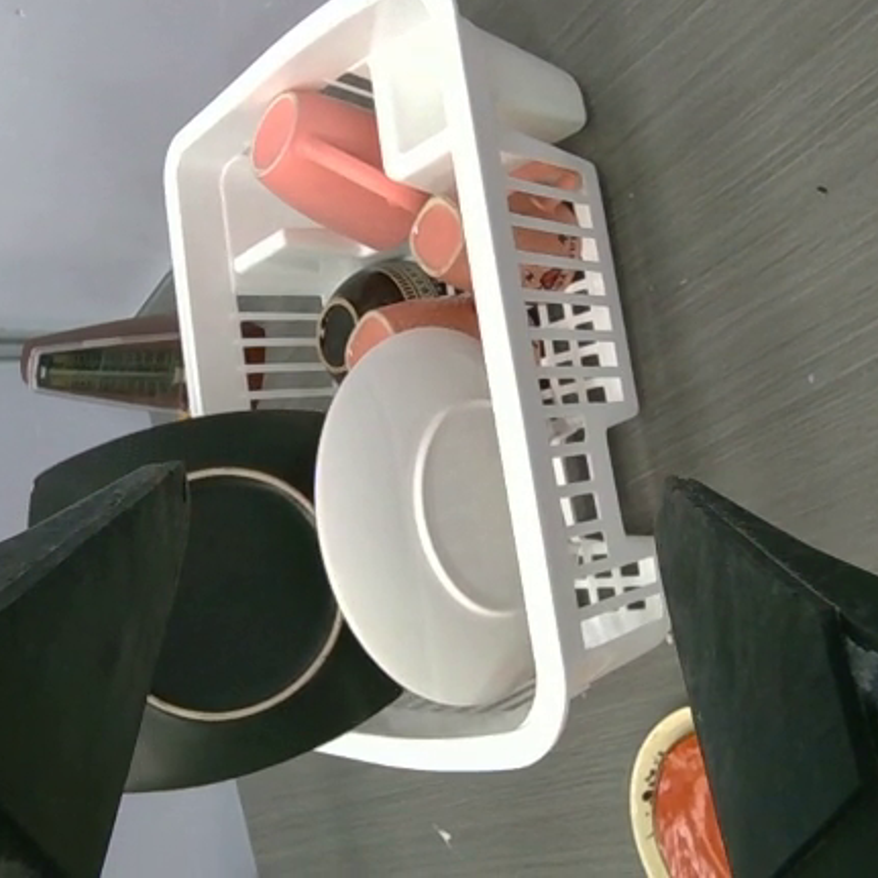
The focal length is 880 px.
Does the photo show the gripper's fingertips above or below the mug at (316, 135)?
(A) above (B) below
(B)
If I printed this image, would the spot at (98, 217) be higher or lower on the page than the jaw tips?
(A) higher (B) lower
(A)
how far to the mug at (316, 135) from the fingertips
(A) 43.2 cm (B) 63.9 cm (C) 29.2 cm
(A)
